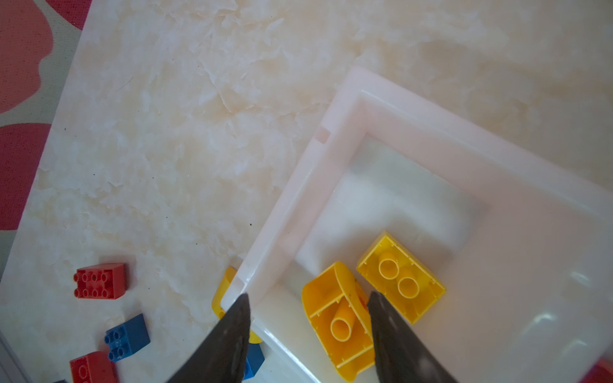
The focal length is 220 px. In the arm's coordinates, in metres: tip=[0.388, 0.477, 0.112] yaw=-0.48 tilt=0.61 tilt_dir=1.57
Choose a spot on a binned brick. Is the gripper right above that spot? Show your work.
Binned brick: at (401, 281)
Where the gripper would land: (332, 265)
Error right in the picture ≈ 0.045 m
Error up in the picture ≈ -0.009 m
Picture right, in the arm's axes = (cos(yaw), sin(yaw)) = (cos(-0.48), sin(-0.48)) = (0.887, -0.462)
Picture up, in the arm's axes = (-sin(yaw), cos(yaw)) = (0.462, 0.887)
Move = error right × picture right + error up × picture up = 0.045 × (0.887, -0.462) + (-0.009) × (0.462, 0.887) = (0.036, -0.029) m
Goal = tip + move = (0.388, 0.477) + (0.036, -0.029) = (0.424, 0.448) m
Distance to move = √(0.036² + (-0.029)²) = 0.046 m
Lined up (within 0.02 m)? 0.046 ≥ 0.02, so no
